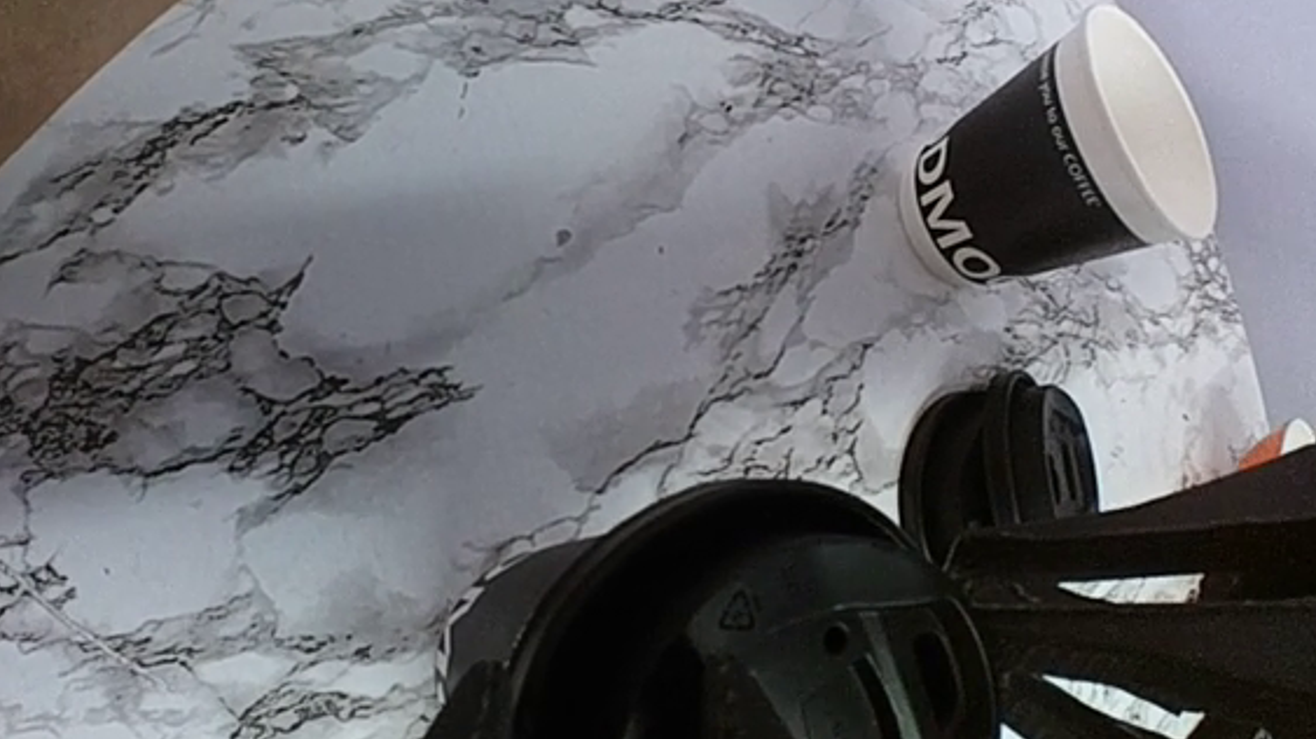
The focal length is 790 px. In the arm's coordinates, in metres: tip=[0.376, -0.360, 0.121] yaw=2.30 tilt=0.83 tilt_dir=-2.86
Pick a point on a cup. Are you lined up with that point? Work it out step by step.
Cup: pixel (1081, 162)
Spot straight below the gripper: (605, 692)
Gap right in the image: about 0.182 m
Gap up in the image: about 0.123 m
Image right, in the arm's axes = (cos(yaw), sin(yaw)) = (cos(2.30), sin(2.30)) = (-0.666, 0.746)
Image up, in the arm's axes = (-sin(yaw), cos(yaw)) = (-0.746, -0.666)
Move = gap right * image right + gap up * image up = 0.182 * (-0.666, 0.746) + 0.123 * (-0.746, -0.666) = (-0.213, 0.054) m
Target = tip + move = (0.376, -0.360) + (-0.213, 0.054) = (0.163, -0.306) m
Length of the move = sqrt((-0.213)^2 + 0.054^2) = 0.220 m
Lined up (within 0.02 m)? 0.220 >= 0.02, so no
